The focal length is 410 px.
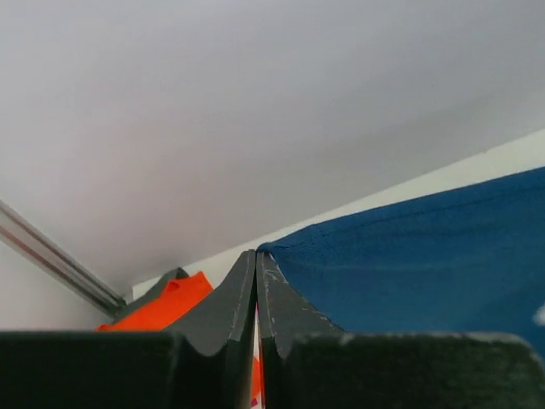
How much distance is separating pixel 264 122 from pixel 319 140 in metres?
0.10

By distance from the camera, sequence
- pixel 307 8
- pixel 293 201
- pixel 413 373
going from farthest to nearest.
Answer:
pixel 293 201
pixel 307 8
pixel 413 373

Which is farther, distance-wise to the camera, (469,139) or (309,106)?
(469,139)

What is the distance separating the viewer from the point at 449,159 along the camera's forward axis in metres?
0.75

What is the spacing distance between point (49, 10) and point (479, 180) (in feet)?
2.26

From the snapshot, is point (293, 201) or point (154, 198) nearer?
point (154, 198)

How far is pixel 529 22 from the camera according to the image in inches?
22.59

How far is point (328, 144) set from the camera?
2.067 ft

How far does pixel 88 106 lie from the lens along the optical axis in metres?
0.47

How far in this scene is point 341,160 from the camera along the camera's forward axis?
26.20 inches

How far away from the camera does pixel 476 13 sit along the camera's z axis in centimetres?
53.8

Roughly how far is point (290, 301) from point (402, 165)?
0.67 m

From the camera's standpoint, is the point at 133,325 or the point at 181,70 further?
the point at 133,325

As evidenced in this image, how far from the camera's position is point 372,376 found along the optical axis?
0.03m

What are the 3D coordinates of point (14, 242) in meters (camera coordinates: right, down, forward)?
(-0.358, 0.052, 0.546)

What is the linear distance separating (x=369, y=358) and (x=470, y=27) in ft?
2.07

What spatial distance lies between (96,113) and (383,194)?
50.5cm

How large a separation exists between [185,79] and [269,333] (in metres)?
0.45

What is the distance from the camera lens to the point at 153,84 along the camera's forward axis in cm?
47.5

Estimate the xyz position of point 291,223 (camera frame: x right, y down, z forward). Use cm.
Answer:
(3.5, 3.6, 75.0)

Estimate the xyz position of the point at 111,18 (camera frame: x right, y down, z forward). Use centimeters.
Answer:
(-16.5, -19.1, 41.1)

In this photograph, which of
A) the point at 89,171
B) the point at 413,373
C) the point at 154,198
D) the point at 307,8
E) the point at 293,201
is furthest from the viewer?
the point at 293,201

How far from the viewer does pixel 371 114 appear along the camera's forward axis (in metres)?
0.61
